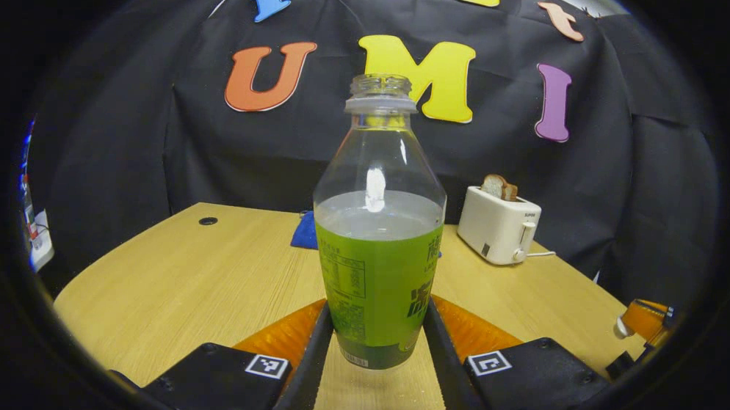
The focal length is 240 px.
Q: Work out how far the surface at (429, 53) is from the camera's viewpoint. (Unit: centimeters) Number only.
A: 51.3
Q: Can you tell me which is farther away, the surface at (354, 205) or the surface at (275, 305)?
A: surface at (275, 305)
Q: Give me the depth of the surface at (328, 77). (Unit: centimeters) Number only.
A: 55.4
Q: What's the z-distance of the surface at (386, 293) from the camera in centimeters? Number only.
A: 9.6
